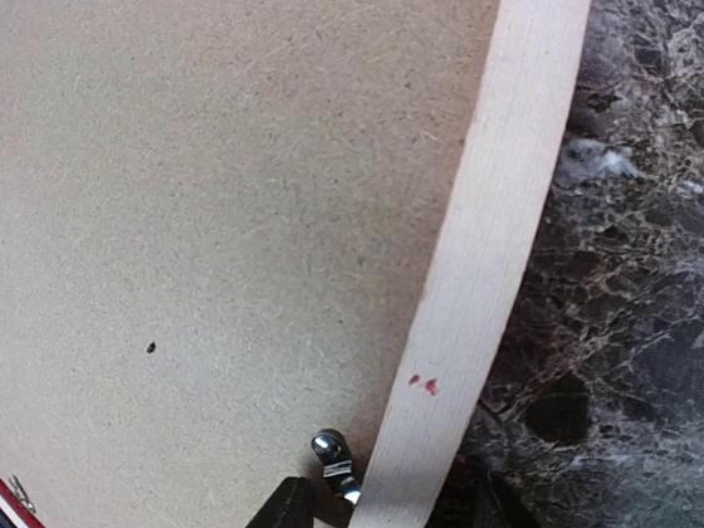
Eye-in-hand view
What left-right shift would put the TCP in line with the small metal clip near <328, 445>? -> Something like 14 millimeters left.
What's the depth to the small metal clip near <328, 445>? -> It's about 90 millimeters away.
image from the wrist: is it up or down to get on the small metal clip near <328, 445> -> Up in the wrist-cam view.
